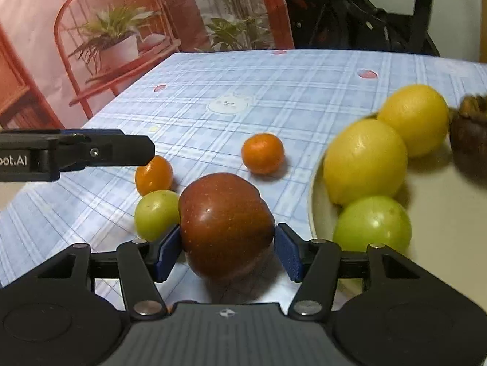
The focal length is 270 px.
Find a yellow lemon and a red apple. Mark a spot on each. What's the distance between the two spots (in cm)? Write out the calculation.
Yellow lemon: at (365, 159), depth ≈ 14.8 cm
Red apple: at (228, 223), depth ≈ 12.7 cm
Difference across the image ≈ 8.8 cm
Depth difference = 14.8 - 12.7 = 2.1 cm
Total distance = √(difference across the image² + depth difference²) = √(8.8² + 2.1²) = 9.0 cm
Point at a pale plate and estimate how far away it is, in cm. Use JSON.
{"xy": [454, 241], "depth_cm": 12.7}
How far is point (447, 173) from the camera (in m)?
0.162
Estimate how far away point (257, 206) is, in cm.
13.7
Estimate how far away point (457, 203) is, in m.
0.143
